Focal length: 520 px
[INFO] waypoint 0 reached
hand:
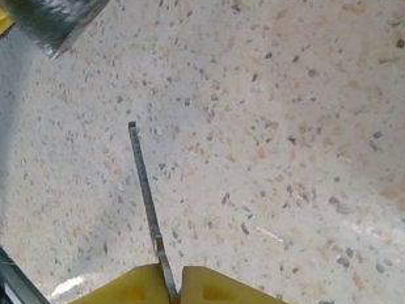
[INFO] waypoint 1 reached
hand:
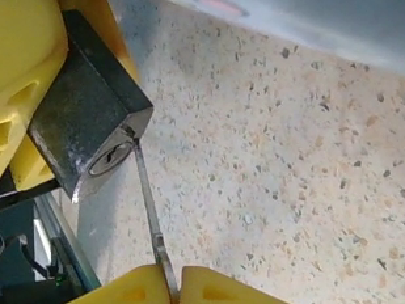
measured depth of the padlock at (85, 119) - 4.0 inches
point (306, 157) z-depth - 6.1 inches
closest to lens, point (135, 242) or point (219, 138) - Point (219, 138)
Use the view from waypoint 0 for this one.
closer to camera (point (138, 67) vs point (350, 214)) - Point (350, 214)
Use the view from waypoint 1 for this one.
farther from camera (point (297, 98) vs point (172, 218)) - Point (172, 218)
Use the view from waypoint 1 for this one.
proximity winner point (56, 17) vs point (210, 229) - Point (56, 17)
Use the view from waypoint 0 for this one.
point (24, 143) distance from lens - 12.1 inches
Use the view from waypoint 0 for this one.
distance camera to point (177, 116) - 7.3 inches
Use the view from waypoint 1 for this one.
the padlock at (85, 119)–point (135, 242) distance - 8.8 inches
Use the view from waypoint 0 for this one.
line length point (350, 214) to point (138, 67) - 4.1 inches
